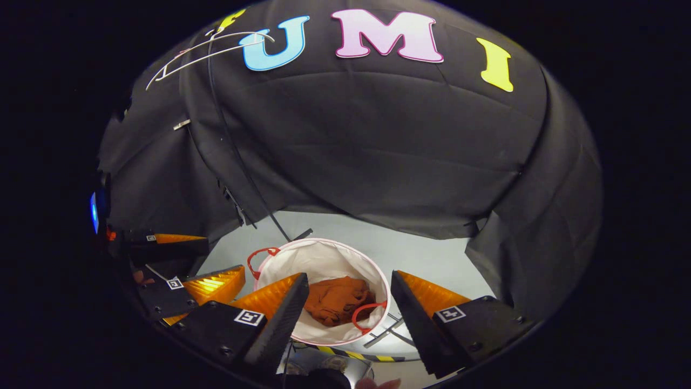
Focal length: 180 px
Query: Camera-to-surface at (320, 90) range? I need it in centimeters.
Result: 47.8 centimetres
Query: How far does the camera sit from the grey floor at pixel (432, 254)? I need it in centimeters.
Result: 89.0 centimetres
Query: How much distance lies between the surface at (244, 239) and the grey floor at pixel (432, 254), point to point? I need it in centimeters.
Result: 123.4 centimetres
